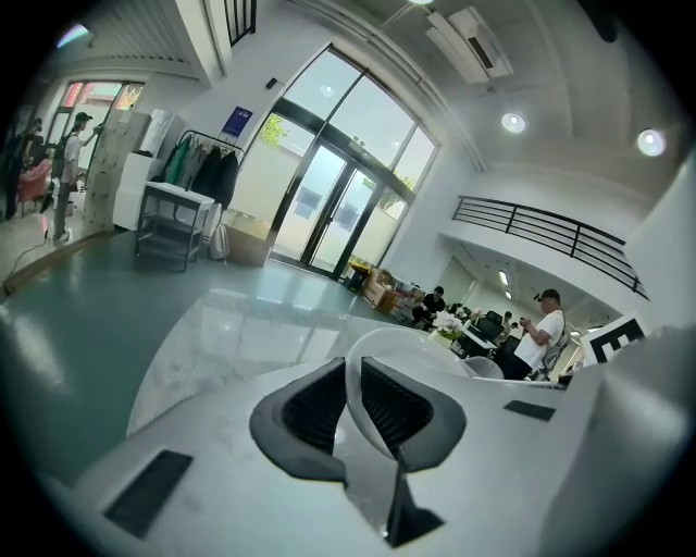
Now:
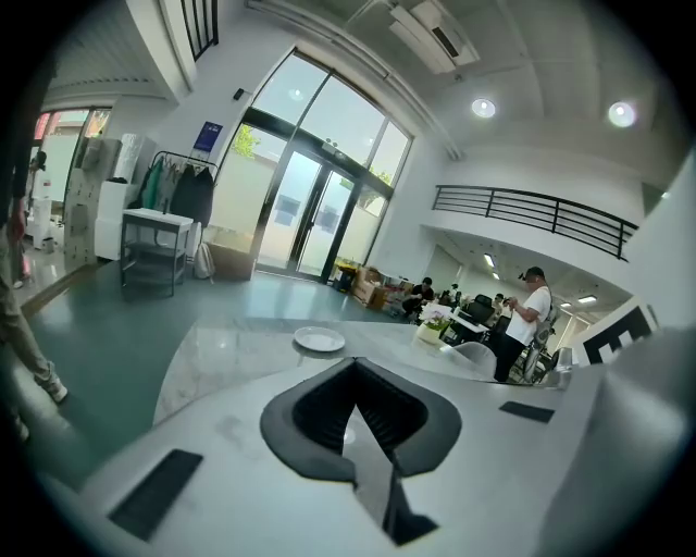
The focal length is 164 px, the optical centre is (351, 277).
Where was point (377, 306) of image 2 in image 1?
[386, 309]
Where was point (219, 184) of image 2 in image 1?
[243, 169]
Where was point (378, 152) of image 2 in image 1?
[404, 156]
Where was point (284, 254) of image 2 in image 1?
[299, 245]
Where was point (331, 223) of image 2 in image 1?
[349, 221]
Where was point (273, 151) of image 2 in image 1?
[299, 144]
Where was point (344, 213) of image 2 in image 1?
[363, 213]
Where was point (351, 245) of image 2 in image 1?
[367, 245]
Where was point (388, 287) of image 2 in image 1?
[399, 292]
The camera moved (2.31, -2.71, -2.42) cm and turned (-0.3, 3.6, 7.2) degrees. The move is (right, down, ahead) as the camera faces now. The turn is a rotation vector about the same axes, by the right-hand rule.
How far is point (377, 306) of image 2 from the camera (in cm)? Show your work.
Match in image 1: (386, 309)
Lens distortion: small
Corrected for the turn = (386, 309) rotated by (0.3, -3.6, -7.2) degrees = (379, 304)
Parallax in x = 379 − 377 = 2 px, too small to triangulate
Depth ≈ 331.8 cm
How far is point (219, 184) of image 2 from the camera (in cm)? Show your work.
Match in image 1: (243, 169)
Lens distortion: too large to triangulate
Depth ≈ 198.3 cm
